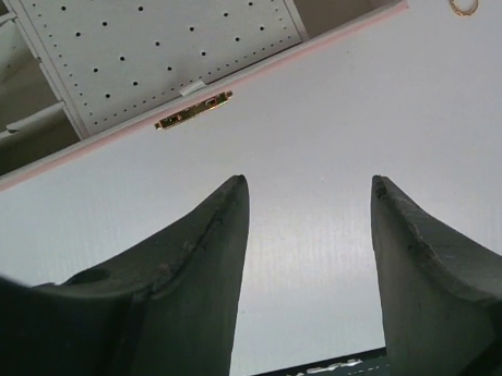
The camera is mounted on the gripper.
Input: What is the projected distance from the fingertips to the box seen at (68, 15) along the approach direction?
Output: That'd be 8 cm.
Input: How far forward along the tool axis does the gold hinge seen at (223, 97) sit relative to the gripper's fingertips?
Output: Estimated 8 cm.
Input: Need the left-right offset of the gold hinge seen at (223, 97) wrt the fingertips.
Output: For the gold hinge seen at (223, 97): 4 cm left.
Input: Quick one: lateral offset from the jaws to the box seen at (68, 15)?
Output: Something like 10 cm left.
